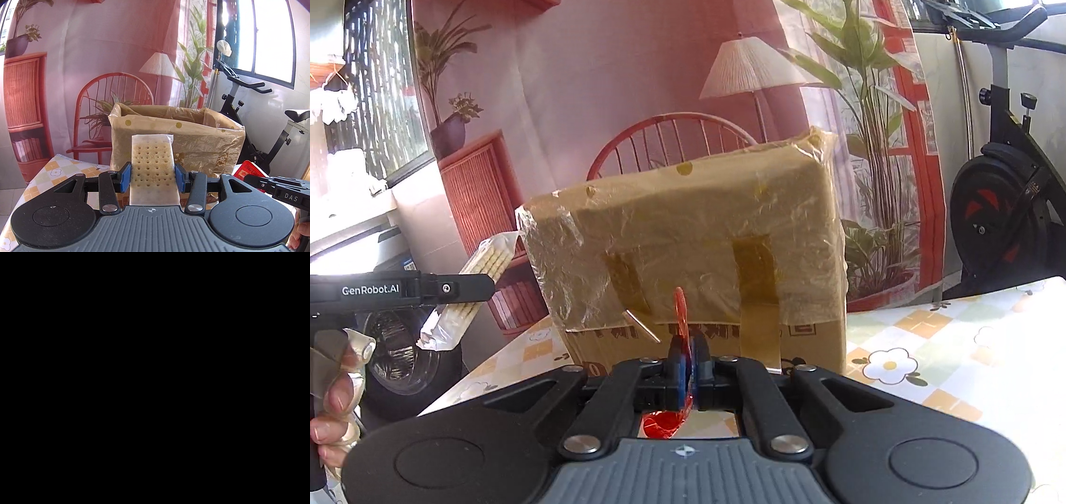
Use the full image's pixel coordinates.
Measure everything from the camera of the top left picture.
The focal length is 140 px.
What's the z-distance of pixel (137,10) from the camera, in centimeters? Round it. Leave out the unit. 51
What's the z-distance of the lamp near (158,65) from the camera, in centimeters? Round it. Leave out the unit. 70
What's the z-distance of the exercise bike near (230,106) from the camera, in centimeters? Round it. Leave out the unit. 112
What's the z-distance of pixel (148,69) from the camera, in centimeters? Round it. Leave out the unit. 67
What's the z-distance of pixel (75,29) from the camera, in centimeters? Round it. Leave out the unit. 41
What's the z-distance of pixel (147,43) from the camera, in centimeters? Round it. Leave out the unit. 61
